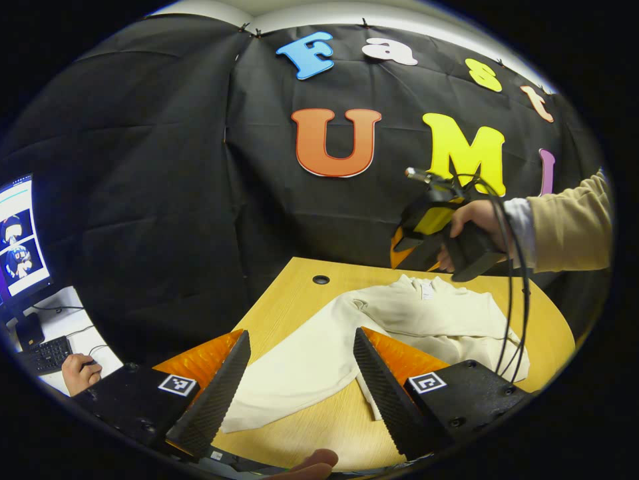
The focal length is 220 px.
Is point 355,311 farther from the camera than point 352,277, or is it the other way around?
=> Point 352,277
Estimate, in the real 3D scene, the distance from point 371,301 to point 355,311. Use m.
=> 0.100 m
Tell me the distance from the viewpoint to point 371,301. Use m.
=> 0.523 m
